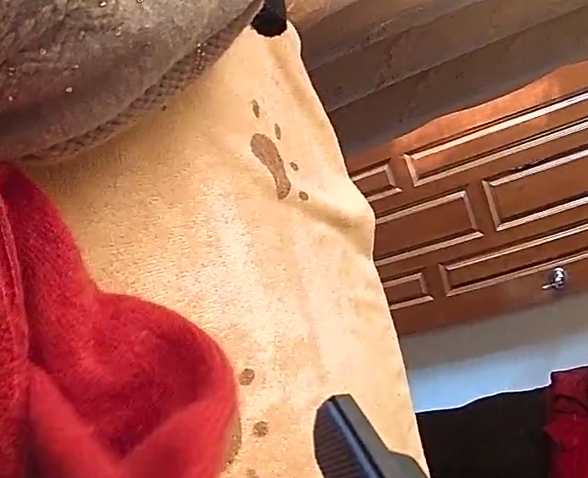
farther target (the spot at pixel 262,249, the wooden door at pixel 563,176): the wooden door at pixel 563,176
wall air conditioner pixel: no wall air conditioner in view
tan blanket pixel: 241,262
